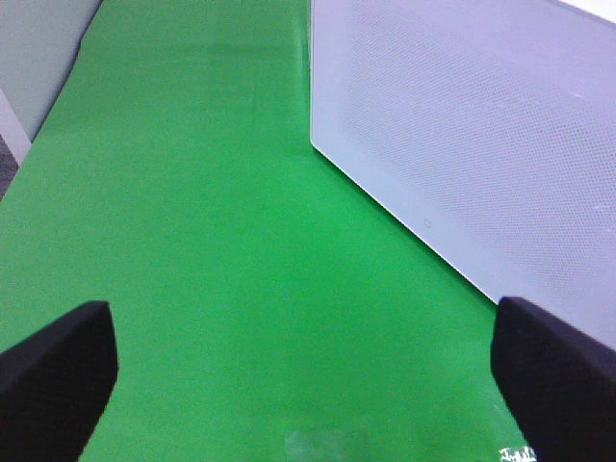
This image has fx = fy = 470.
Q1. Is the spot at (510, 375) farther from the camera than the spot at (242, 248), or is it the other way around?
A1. spot at (242, 248)

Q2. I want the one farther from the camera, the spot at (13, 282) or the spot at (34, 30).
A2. spot at (34, 30)

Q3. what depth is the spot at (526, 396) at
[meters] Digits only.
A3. 0.106

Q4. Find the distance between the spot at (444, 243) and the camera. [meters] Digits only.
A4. 0.415

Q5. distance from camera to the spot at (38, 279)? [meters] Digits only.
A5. 0.426

